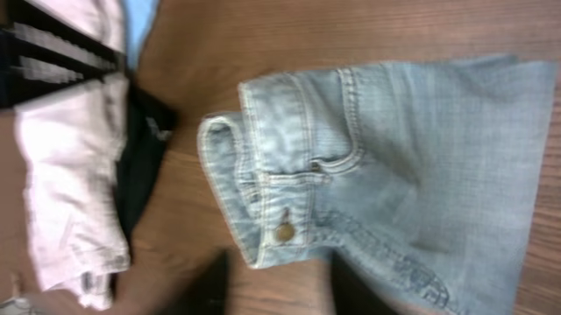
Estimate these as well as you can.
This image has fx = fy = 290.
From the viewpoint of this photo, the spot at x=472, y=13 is 10 in away.
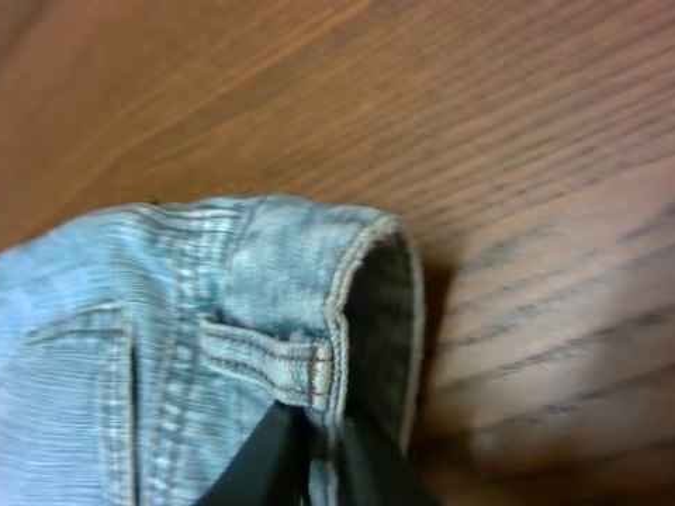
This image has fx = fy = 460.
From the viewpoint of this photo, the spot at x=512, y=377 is 4 in away.
